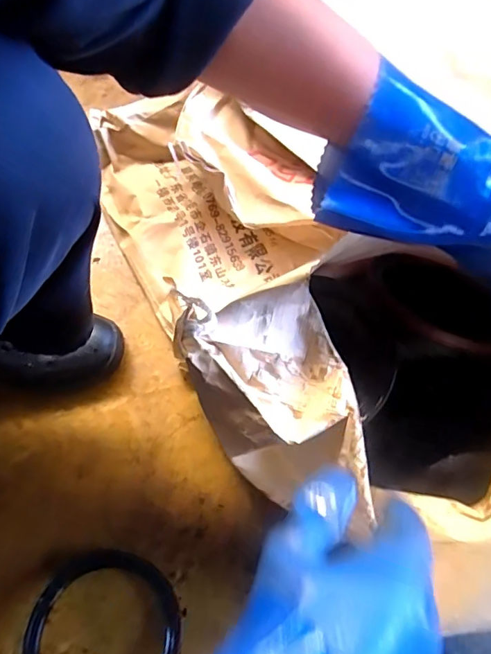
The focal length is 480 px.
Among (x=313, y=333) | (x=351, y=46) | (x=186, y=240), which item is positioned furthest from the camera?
(x=186, y=240)

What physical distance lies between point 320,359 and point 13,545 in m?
0.390

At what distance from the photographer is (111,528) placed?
0.527m

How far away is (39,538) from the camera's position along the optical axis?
52.2 centimetres

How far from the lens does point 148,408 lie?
1.921 feet

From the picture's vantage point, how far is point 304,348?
0.386 meters

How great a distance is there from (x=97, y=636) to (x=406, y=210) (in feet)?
1.629

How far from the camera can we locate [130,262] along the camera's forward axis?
25.24 inches

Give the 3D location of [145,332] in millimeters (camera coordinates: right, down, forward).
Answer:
(-131, 5, 620)

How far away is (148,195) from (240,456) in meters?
0.420

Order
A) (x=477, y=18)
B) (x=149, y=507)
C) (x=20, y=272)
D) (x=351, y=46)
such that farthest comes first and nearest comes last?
(x=477, y=18)
(x=149, y=507)
(x=351, y=46)
(x=20, y=272)

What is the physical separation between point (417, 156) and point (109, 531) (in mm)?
470

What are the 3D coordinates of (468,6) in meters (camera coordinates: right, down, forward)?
(0.389, -0.565, 0.822)

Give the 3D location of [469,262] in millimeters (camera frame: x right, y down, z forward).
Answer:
(165, -50, 363)

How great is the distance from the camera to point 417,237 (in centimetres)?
33.6

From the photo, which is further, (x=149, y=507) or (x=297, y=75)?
(x=149, y=507)

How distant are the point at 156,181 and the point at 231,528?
1.511 feet

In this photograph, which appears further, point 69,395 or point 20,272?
point 69,395

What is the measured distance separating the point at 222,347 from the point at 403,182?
164 millimetres

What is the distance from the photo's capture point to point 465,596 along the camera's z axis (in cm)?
42.5

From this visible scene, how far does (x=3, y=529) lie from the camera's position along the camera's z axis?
52.1 cm

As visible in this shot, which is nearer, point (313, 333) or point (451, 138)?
point (451, 138)

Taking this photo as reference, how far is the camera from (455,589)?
0.424 metres
